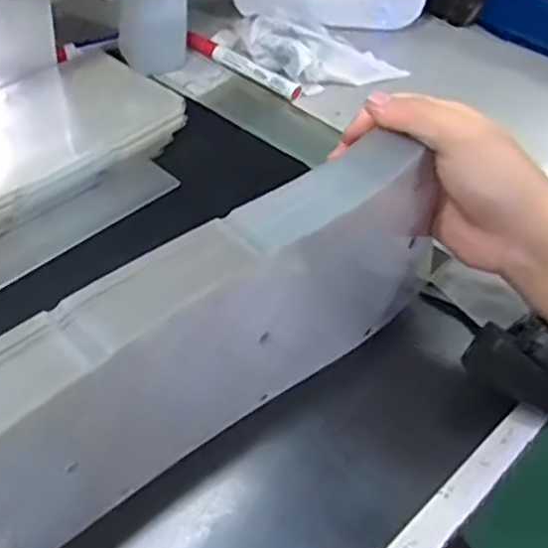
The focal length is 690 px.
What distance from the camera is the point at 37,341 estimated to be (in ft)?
0.945

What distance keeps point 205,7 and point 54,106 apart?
0.271 meters

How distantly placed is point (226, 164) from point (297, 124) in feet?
0.286

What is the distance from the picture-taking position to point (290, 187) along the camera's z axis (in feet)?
1.208

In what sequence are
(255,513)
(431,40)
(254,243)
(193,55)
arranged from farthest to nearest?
(431,40), (193,55), (255,513), (254,243)

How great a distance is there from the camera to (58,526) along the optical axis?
338mm

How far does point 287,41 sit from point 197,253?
38.9 centimetres

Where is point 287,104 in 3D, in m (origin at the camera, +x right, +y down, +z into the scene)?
(0.009, -0.159, 0.660)

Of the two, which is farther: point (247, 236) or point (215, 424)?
point (215, 424)

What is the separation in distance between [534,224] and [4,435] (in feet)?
1.004

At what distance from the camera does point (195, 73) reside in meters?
0.679

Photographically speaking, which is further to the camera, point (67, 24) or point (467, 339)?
point (67, 24)

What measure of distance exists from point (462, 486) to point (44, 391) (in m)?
0.251

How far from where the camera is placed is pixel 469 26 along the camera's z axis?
78.4 centimetres

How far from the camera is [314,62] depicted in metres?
0.662

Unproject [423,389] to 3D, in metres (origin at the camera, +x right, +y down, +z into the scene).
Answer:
(0.094, 0.075, 0.477)

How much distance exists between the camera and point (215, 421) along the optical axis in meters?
0.408

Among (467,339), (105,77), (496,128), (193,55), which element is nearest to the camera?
(496,128)

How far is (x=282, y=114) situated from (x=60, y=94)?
8.15 inches

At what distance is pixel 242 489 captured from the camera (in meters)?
0.393

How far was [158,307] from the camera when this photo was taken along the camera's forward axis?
0.310 m

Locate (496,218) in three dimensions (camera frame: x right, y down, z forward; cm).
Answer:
(12.2, -3.1, 41.8)

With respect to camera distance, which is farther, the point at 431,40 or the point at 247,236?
the point at 431,40
